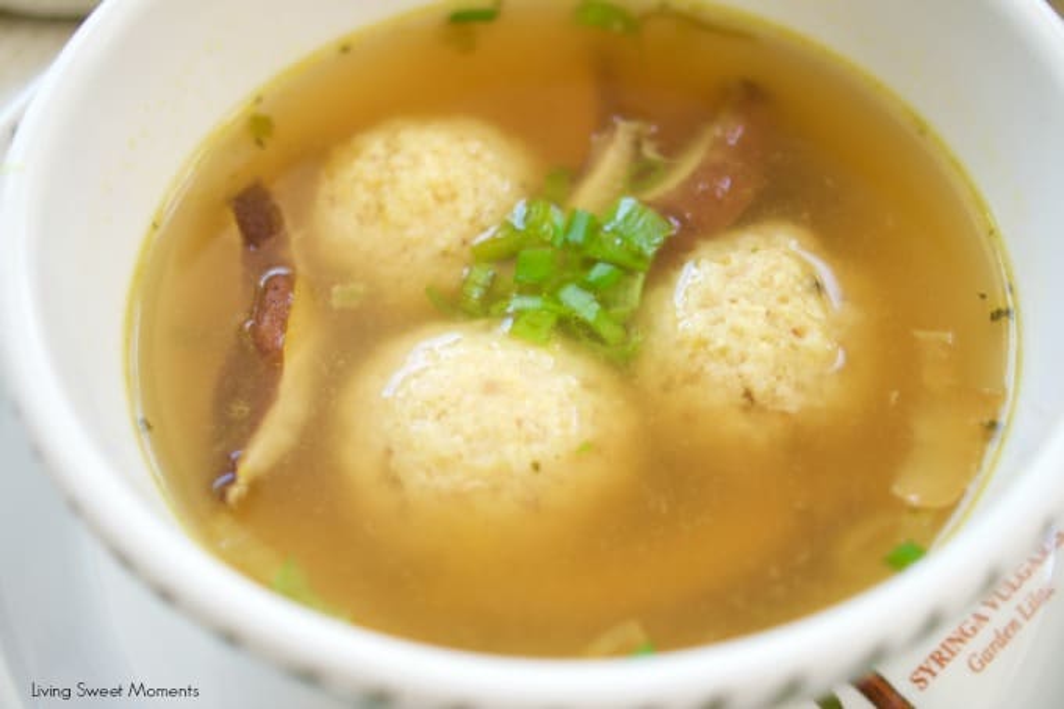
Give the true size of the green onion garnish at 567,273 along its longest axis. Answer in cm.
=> 3.6
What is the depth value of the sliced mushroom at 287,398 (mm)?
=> 216
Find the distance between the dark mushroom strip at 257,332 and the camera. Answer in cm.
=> 22.1
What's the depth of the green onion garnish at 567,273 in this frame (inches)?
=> 9.0
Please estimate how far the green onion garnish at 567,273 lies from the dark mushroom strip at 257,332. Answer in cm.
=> 4.7
